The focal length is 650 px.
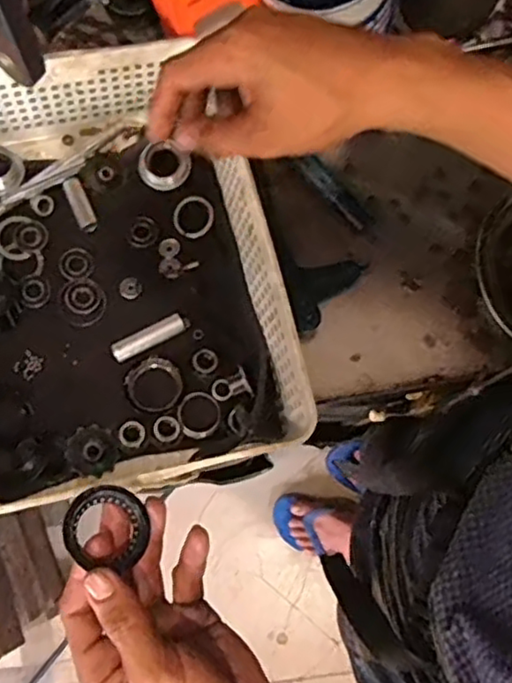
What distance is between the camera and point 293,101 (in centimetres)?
36.0

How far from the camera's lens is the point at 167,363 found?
0.51m

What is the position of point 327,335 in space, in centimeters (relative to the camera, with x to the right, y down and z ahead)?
(6.0, -0.5, 55.5)

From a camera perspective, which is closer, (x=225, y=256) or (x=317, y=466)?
(x=225, y=256)

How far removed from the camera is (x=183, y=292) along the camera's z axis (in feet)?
1.75

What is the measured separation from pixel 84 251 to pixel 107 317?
0.196 feet

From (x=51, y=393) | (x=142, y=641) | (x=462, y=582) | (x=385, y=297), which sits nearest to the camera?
(x=142, y=641)

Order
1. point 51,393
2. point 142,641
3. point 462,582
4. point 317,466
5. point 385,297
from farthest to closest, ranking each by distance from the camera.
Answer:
point 317,466 → point 385,297 → point 51,393 → point 462,582 → point 142,641

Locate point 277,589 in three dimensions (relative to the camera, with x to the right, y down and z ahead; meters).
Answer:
(0.042, 0.498, 1.323)

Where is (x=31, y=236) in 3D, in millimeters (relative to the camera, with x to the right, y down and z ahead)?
(-185, -86, 526)

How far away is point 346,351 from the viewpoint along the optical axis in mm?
552

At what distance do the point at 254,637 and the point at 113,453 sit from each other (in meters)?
0.97

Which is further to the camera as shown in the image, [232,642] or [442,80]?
[232,642]

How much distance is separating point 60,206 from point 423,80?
1.017 feet

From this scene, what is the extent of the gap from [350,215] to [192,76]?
229 mm

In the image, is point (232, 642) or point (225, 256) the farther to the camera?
point (225, 256)

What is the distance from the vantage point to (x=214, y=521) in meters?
1.34

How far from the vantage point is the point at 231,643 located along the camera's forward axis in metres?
0.39

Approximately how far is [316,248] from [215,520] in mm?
897

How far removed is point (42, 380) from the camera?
0.50 meters

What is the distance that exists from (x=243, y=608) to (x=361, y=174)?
1.02 meters

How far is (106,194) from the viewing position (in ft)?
1.79

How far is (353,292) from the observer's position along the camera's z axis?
0.56m
